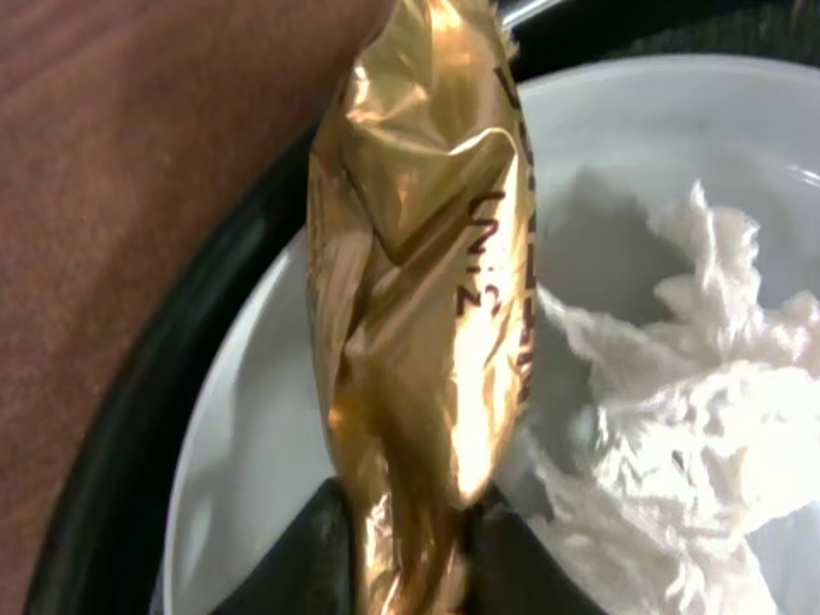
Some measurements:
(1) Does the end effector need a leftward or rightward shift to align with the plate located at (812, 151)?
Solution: right
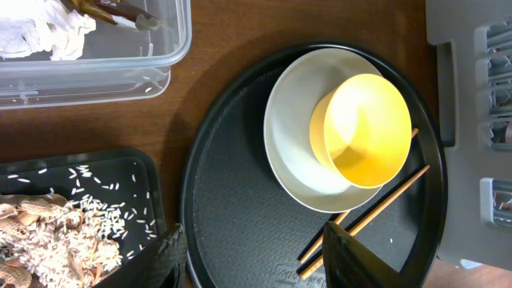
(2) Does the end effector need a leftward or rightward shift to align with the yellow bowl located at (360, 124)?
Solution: right
